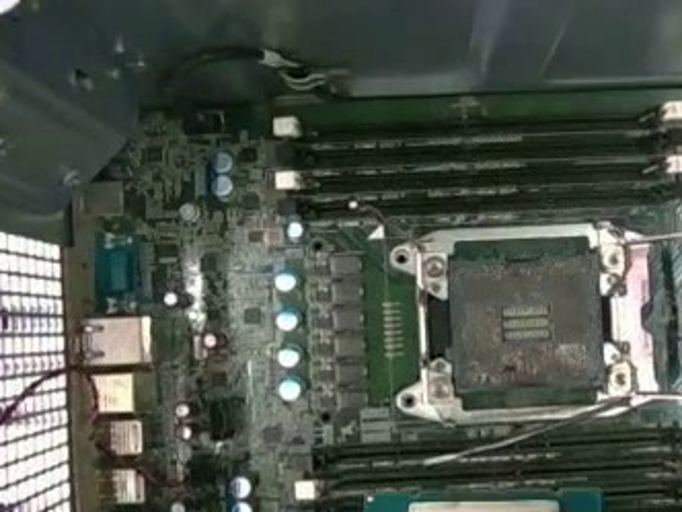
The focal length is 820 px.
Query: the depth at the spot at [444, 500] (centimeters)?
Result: Close to 15.4 cm.
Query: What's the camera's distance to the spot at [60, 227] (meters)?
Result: Estimated at 0.295 m.
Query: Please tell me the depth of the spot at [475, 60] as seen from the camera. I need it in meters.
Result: I'd say 0.281 m.
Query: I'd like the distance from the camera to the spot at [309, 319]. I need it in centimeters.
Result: The spot at [309, 319] sits about 32.2 cm away.
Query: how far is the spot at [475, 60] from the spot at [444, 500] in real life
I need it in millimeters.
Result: 173 mm
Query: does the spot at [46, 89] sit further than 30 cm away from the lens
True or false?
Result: false
